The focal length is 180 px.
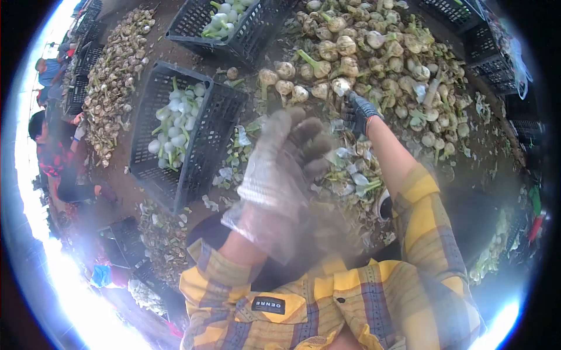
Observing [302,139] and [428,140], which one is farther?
[428,140]

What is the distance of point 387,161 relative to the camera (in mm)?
292

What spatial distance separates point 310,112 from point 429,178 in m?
0.428

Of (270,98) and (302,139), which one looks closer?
(302,139)

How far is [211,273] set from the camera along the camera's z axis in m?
0.216

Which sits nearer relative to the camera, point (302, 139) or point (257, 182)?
point (257, 182)

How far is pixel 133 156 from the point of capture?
52.0 cm

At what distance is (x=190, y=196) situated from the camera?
574 millimetres

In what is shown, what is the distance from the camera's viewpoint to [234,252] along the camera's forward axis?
0.664 ft

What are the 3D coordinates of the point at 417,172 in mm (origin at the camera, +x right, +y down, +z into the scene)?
(224, -2, 230)

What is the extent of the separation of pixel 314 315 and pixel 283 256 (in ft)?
0.388

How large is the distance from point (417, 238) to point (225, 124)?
60.2 cm

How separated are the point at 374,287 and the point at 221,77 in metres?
0.747

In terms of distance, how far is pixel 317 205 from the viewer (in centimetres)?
57.4

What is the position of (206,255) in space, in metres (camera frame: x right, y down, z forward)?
(-0.108, 0.123, 0.233)

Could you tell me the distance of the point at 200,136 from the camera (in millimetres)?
466

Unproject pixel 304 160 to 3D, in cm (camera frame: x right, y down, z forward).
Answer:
(3.2, -1.7, 22.9)

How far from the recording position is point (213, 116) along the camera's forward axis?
1.557ft

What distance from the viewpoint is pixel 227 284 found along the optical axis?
0.698ft

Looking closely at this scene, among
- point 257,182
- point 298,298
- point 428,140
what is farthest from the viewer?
point 428,140

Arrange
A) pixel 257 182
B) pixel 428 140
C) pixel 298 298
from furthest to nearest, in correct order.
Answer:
pixel 428 140 → pixel 298 298 → pixel 257 182

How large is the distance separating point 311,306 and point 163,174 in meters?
0.701

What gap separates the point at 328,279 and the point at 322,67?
20.80 inches
